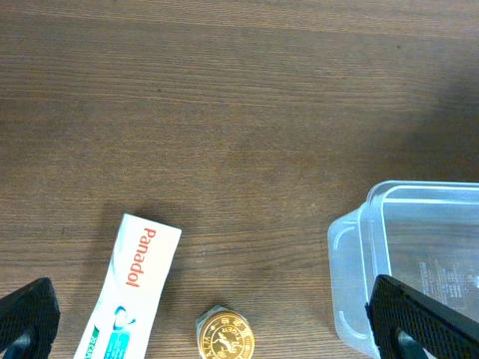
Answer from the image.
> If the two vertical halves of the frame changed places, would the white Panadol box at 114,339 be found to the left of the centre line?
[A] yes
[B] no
B
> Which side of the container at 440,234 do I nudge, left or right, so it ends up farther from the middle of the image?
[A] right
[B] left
B
